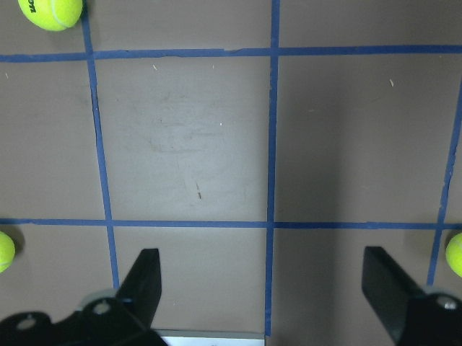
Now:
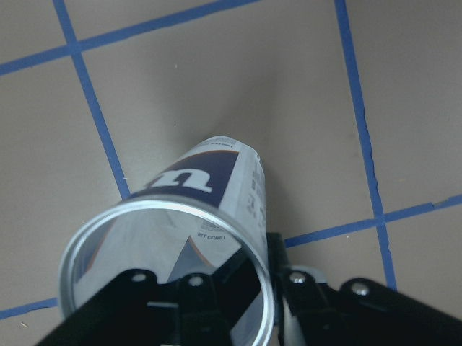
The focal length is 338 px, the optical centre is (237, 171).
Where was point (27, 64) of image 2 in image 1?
out of view
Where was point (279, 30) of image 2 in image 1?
out of view
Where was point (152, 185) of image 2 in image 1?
out of view
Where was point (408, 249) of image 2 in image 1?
out of view
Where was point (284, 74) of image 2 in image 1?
out of view
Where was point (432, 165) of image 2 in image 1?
out of view
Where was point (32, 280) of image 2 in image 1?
[173, 27]
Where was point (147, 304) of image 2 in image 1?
on the gripper
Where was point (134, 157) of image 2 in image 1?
out of view
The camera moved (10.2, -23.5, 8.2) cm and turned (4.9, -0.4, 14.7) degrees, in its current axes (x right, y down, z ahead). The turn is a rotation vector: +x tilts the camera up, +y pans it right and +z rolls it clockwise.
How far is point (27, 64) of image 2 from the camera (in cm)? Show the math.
Match in image 1: out of view, so can't triangulate
Depth by eye ≈ 31.1 cm
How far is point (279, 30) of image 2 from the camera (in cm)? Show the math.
Match in image 1: out of view, so can't triangulate
Depth by eye ≈ 30.7 cm
